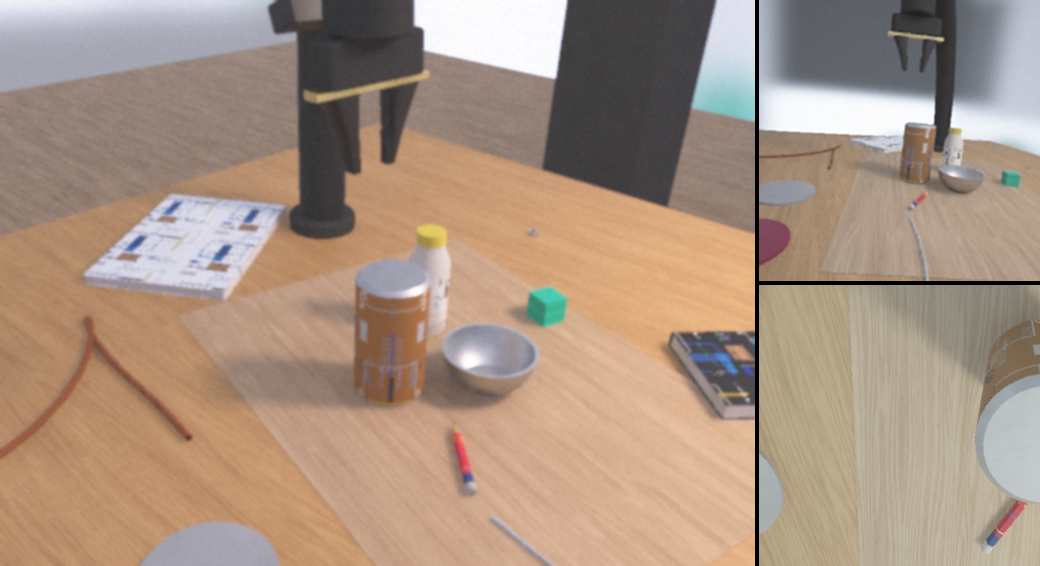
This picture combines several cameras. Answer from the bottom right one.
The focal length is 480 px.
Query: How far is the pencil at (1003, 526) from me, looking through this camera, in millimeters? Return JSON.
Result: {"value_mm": 359}
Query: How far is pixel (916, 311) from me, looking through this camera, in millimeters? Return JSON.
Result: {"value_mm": 316}
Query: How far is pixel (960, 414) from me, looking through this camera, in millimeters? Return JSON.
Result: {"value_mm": 339}
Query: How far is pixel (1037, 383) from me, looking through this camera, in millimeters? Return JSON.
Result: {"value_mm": 195}
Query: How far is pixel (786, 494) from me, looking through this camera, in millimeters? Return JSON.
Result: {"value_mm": 397}
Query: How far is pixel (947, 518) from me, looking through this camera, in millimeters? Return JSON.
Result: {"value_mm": 376}
